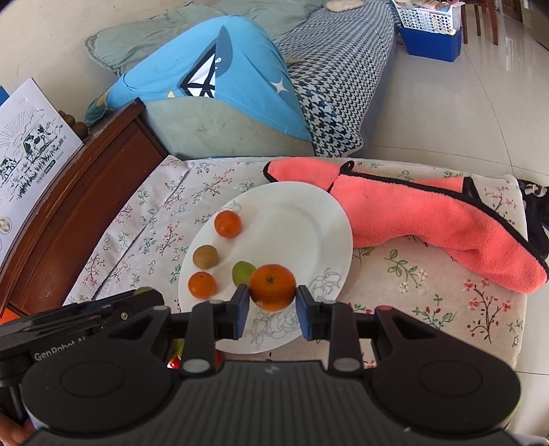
Taking depth into account, the small green fruit at <242, 271> and the orange at <272, 286> are 11.0 cm apart.
From the viewpoint of this photo, the brown fruit at <205, 256> is 28.2 cm away.
Behind the pink cloth at <429, 223>, at a greater camera distance, sits the small green fruit at <242, 271>, by 5.8 cm.
From where the picture was taken, the blue cover at <220, 79> is about 30.9 cm away.
The depth of the orange at <272, 286> is 13.8 cm.
The 3D distance between the pink cloth at <429, 223> and the blue cover at <220, 79> comes to 31.6 cm.
In this image, the depth of point <334, 291> is roughly 20.3 cm.
In camera coordinates, point <114, 287> has a depth of 36.7 cm.
